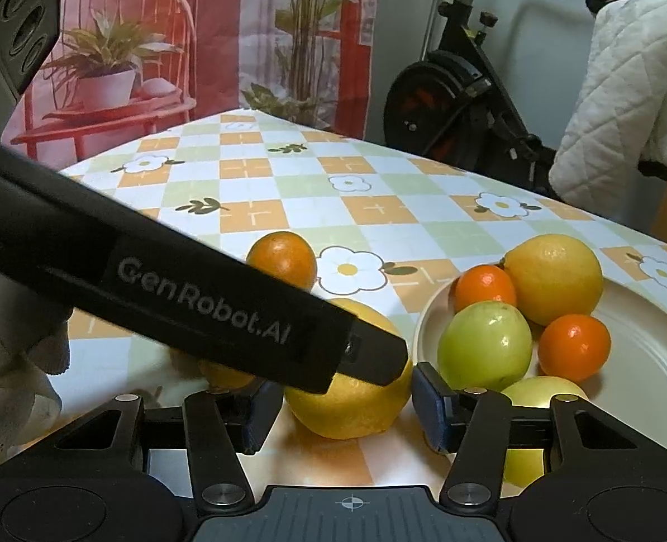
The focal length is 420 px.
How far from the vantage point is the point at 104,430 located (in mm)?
74

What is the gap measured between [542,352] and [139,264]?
0.193 metres

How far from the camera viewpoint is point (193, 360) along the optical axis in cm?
20.8

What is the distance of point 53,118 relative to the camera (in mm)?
745

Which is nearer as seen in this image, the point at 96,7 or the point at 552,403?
the point at 552,403

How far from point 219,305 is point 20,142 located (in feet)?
3.279

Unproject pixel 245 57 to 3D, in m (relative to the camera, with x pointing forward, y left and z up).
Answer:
(0.912, 0.219, 0.520)

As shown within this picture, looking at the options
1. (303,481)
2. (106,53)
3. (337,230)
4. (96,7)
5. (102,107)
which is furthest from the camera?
(102,107)

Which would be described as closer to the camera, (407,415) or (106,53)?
(407,415)

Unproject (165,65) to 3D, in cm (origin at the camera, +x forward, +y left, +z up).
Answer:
(82.7, 39.3, 47.3)

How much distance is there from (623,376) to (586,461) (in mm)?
190

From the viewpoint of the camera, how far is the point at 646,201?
799 mm

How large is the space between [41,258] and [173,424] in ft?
0.157

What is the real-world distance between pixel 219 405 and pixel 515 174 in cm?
110.7

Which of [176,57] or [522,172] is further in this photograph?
[522,172]

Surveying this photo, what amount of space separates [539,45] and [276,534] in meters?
1.474

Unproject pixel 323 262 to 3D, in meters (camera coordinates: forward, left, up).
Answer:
(0.291, 0.007, 0.006)

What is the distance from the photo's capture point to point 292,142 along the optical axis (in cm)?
50.8

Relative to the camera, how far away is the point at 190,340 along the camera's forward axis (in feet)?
0.238

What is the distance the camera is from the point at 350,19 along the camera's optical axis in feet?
3.188

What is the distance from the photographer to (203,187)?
0.384 meters

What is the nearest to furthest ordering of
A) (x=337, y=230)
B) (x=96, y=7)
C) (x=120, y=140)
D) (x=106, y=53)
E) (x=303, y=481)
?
(x=303, y=481) < (x=337, y=230) < (x=96, y=7) < (x=106, y=53) < (x=120, y=140)

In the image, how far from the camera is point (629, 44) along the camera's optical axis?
0.522 meters
